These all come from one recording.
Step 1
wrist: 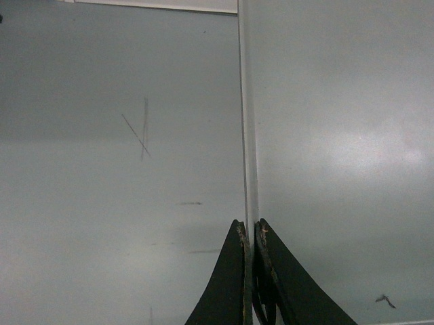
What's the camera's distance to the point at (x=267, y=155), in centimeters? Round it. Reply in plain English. About 11 cm.
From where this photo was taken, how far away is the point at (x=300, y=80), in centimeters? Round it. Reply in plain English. 12 cm, roughly.
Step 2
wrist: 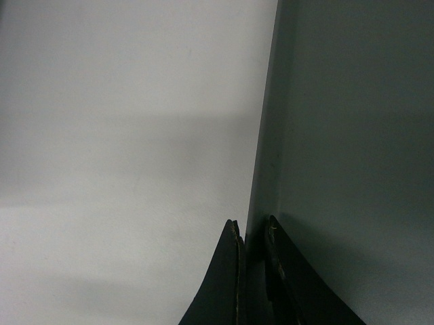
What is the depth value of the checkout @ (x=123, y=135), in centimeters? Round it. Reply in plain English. The camera is 15 cm from the checkout @ (x=123, y=135).
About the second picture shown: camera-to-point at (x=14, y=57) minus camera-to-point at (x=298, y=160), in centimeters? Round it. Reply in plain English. 6 cm farther.
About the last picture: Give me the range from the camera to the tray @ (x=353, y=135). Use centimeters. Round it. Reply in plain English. Roughly 11 cm from the viewpoint.
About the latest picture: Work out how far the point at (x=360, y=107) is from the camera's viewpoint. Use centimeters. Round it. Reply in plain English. I'd estimate 11 cm.
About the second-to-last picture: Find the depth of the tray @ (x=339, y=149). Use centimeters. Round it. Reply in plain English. Roughly 12 cm from the viewpoint.
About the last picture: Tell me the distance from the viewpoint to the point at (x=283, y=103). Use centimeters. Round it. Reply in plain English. Roughly 11 cm.
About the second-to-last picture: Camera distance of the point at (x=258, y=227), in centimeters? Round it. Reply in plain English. About 9 cm from the camera.
